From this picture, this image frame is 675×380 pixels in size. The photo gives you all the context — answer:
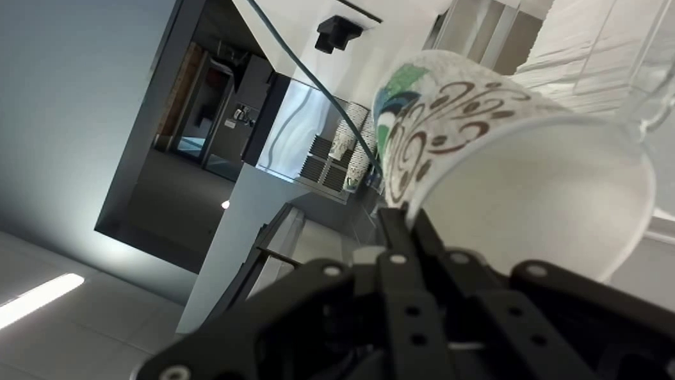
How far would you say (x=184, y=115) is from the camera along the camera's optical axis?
673.5 cm

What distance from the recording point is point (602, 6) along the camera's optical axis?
0.349 m

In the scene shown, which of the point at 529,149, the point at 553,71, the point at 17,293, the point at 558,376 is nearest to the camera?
the point at 558,376

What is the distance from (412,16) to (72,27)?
3773 mm

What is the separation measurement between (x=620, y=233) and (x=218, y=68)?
7498 mm

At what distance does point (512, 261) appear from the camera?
0.659 ft

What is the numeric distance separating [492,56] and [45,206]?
4.233 meters

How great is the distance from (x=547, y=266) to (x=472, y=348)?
0.130 feet

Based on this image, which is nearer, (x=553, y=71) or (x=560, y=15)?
(x=553, y=71)

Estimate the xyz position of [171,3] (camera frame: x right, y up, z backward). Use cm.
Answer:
(-134.3, 151.2, -373.7)

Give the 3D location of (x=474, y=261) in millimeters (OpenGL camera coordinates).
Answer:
(36, -19, -127)

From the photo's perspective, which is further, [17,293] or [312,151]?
[17,293]

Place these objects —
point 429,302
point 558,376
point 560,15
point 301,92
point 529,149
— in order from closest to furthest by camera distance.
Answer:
1. point 558,376
2. point 429,302
3. point 529,149
4. point 560,15
5. point 301,92

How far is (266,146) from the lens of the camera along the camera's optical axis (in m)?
2.309

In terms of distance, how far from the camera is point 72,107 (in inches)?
147.28

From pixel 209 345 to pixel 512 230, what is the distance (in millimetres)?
152

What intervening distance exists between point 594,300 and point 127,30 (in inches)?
165.95

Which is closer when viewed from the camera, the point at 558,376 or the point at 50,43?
the point at 558,376

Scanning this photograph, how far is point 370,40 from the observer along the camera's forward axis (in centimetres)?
98.3

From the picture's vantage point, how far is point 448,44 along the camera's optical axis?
0.584 meters

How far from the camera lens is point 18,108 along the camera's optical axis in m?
3.673

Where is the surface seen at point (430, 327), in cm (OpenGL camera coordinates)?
(1.8, -2.7, -9.3)

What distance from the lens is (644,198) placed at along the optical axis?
0.176 m
